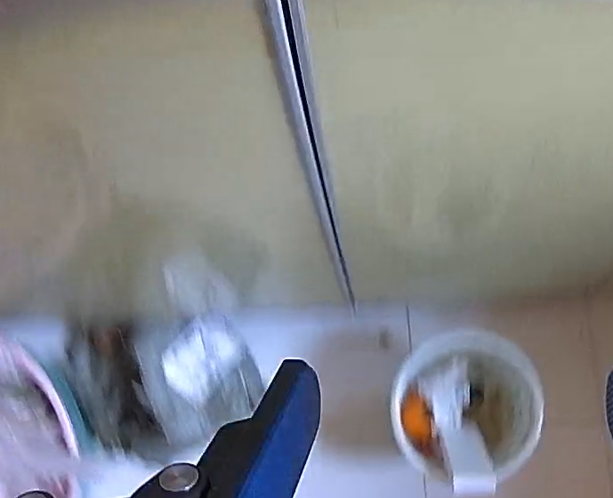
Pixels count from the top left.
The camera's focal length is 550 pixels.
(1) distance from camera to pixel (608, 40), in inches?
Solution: 9.2 in.
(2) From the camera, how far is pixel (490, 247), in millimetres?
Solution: I'd estimate 522 mm.
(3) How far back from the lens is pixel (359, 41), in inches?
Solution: Around 10.0 in.
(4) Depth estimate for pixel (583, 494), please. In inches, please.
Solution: It's about 27.1 in away.
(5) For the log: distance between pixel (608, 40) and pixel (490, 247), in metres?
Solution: roughly 0.309 m
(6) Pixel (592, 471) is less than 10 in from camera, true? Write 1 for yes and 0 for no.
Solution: 0
